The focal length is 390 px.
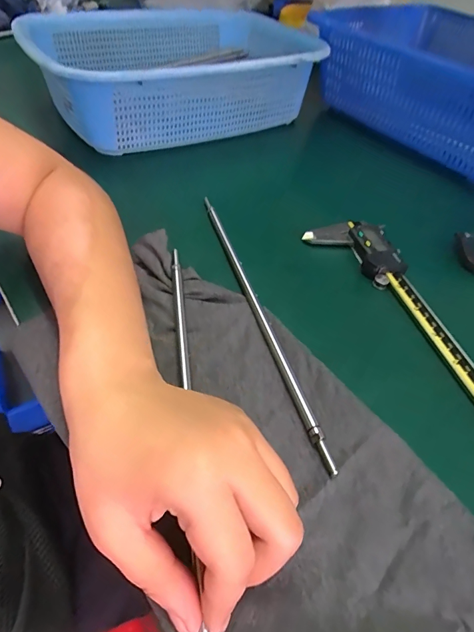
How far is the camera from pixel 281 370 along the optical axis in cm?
25.2

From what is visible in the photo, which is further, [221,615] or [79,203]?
[79,203]

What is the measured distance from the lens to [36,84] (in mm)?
547

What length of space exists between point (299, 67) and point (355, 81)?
0.10 metres

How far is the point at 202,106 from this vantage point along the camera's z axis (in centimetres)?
42.6

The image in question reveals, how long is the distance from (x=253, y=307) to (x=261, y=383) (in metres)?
0.06

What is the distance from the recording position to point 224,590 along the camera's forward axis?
0.14 m

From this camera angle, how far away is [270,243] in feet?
1.92

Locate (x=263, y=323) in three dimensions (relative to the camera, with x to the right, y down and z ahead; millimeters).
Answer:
(19, 6, 276)

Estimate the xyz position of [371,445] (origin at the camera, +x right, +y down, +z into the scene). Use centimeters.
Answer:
(7.5, 7.2, 21.7)

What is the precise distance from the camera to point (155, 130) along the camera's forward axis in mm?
422

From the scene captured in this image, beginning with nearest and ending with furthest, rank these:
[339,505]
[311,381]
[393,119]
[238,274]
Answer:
[339,505] → [311,381] → [238,274] → [393,119]

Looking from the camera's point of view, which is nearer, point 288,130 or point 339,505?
point 339,505

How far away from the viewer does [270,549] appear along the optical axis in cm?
15.5

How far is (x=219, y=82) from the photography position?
1.349 ft

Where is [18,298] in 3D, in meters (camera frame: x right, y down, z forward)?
(-0.158, -0.013, 0.281)

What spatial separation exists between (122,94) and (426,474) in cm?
39.4

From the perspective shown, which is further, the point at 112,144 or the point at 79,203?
the point at 112,144

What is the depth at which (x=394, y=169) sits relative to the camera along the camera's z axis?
49.4 centimetres

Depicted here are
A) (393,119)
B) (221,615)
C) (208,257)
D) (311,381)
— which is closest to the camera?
(221,615)

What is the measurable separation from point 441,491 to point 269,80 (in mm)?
434

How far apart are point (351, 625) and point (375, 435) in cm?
9.0

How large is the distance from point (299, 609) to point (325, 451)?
0.241 feet
